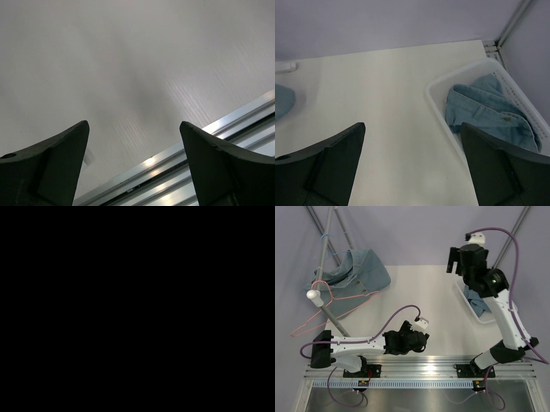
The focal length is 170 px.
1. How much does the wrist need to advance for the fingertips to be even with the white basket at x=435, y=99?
Roughly 279mm.
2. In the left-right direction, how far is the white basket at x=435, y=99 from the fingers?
69mm to the right.
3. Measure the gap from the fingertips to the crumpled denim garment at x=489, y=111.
Roughly 384mm.
